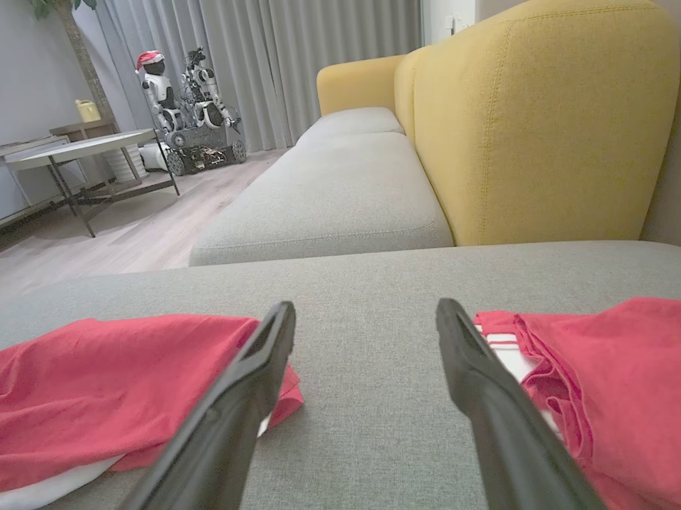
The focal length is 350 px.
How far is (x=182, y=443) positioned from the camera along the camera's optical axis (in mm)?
61

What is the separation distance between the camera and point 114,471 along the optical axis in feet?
0.822

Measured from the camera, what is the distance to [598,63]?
1.585ft

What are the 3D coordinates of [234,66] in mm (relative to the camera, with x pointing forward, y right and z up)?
(3700, -1063, 1890)

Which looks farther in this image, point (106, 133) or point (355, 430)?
point (106, 133)

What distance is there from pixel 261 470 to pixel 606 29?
67.4cm

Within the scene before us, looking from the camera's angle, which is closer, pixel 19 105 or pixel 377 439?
pixel 377 439

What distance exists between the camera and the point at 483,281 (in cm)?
39.4

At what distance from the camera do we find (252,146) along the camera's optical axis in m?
4.015

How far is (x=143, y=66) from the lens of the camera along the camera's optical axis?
11.380 ft

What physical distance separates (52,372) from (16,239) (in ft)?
9.093

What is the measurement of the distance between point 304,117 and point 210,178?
1344mm

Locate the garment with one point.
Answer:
(84, 376)

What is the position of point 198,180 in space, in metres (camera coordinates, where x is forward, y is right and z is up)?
(3.063, -1.191, 0.626)

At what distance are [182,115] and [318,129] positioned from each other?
220.6cm

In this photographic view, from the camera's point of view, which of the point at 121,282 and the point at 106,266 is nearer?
the point at 121,282

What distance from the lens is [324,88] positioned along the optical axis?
296.5 centimetres

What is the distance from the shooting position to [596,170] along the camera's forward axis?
53.8 centimetres
